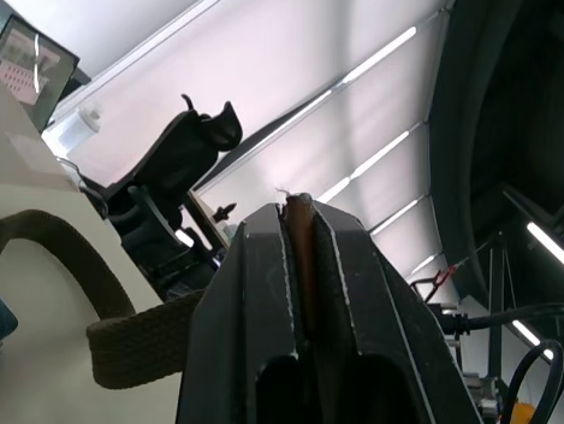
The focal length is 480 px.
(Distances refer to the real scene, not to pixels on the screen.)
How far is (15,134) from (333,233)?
0.58 meters

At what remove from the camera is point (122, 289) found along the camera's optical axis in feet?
1.40

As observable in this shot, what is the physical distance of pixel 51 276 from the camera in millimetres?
379

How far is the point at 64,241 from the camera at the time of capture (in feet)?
1.35

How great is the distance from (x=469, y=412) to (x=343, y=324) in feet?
0.06

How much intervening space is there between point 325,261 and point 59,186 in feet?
1.87

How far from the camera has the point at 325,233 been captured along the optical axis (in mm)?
79

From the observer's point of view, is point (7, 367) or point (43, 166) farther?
point (43, 166)

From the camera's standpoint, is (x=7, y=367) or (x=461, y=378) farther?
(x=7, y=367)

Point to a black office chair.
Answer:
(172,160)

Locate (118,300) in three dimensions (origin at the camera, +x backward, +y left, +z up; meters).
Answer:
(-0.419, 0.147, -0.079)

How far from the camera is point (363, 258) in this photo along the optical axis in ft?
0.24

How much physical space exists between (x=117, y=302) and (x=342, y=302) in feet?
1.28

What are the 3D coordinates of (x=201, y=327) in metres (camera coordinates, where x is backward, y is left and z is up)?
(-0.064, 0.011, -0.016)

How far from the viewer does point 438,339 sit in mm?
65

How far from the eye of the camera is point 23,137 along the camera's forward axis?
566 millimetres

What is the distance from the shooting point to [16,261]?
13.53 inches

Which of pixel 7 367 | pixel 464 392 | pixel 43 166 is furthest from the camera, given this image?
pixel 43 166
